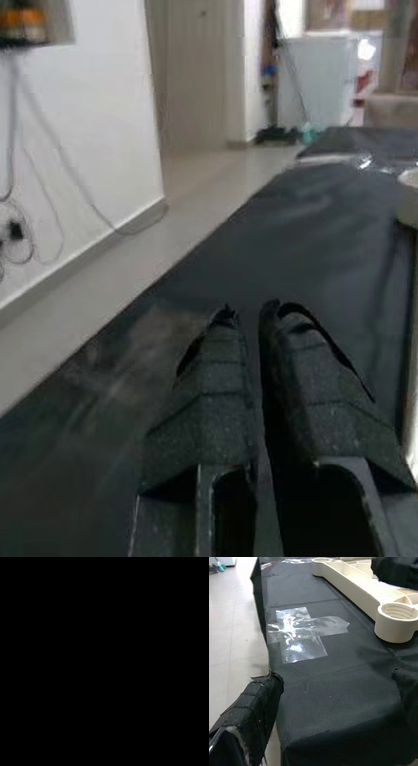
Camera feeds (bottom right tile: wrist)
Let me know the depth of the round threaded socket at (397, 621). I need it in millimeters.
235
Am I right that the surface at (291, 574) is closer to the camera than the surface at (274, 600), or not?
No.
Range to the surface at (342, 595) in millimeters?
400
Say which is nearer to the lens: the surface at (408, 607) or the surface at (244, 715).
surface at (244, 715)
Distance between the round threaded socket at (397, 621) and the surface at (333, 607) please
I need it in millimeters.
155
